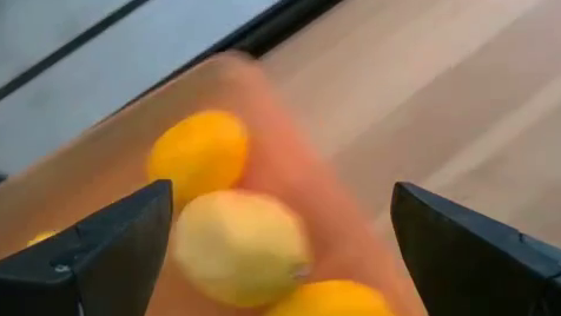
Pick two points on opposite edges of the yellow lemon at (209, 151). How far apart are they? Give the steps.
Real size ≈ 6.3 cm
Edge pixels: (148, 178), (247, 135)
Apparent size = √((247 − 148)² + (178 − 135)²) = 108 px
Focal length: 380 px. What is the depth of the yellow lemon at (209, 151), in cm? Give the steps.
Depth = focal length × real size ÷ apparent size = 380 × 6.3 ÷ 108 = 22.2 cm
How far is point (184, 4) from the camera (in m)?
1.581
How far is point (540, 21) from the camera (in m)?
0.259
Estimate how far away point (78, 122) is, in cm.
142.0
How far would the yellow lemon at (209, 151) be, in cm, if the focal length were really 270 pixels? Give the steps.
Depth = focal length × real size ÷ apparent size = 270 × 6.3 ÷ 108 = 15.8 cm
